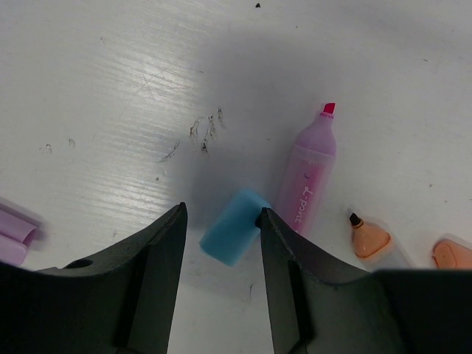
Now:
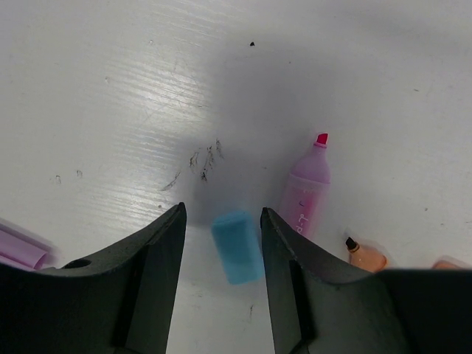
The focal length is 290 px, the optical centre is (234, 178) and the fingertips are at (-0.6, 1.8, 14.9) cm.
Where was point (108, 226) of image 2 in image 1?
[102, 199]
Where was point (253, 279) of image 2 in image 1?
[253, 256]
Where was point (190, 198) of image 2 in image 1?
[190, 170]
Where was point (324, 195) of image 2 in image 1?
[329, 167]
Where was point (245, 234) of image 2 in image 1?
[246, 210]
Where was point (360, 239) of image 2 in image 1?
[364, 215]
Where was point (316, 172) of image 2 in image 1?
[321, 144]
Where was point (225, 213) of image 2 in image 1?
[226, 187]
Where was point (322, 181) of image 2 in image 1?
[328, 152]
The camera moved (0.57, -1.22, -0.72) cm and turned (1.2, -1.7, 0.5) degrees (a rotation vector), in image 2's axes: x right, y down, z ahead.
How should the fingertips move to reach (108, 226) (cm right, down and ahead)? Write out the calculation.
Match in image 1: (102, 199)
Lens distortion: small
With the camera's turn undone = (102, 199) rotated by (-1.2, 1.7, -0.5) degrees = (112, 206)
Disparity in y = 206 - 226 = -20 px
Pixels from centre = 206 - 178 = 28 px
Depth = (focal length * move down - pixels from centre * move ahead) / disparity = (290 * (-1.22) - 28 * (-0.72)) / (-20) = (-353.8 - (-20.16)) / (-20) = -333.64 / (-20) = 16.7 cm
Right of the camera ~ -7.4 cm
Down from the camera ~ 2.7 cm
From the fingertips = (right, down, depth) - fingertips = (-7.4, 2.7, 16.7) - (-0.6, 1.8, 14.9) = (-6.8, 0.9, 1.8) cm
Is that point where the fingertips would close? no
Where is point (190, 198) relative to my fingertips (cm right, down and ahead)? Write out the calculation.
Match in image 1: (190, 170)
Lens distortion: small
With the camera's turn undone = (190, 170) rotated by (-1.2, 1.7, -0.5) degrees = (199, 176)
Disparity in y = 176 - 198 = -22 px
Pixels from centre = 176 - 178 = -2 px
Depth = (focal length * move down - pixels from centre * move ahead) / disparity = (290 * (-1.22) - (-2) * (-0.72)) / (-22) = (-353.8 - 1.44) / (-22) = -355.24 / (-22) = 16.1 cm
Right of the camera = (x - centre x) * depth / focal length = (190 - 234) * 16.1 / 290 = -2.4 cm
Down from the camera = (y - centre y) * depth / focal length = (198 - 178) * 16.1 / 290 = 1.1 cm
From the fingertips = (right, down, depth) - fingertips = (-2.4, 1.1, 16.1) - (-0.6, 1.8, 14.9) = (-1.8, -0.7, 1.2) cm
Is that point where the fingertips would close? maybe
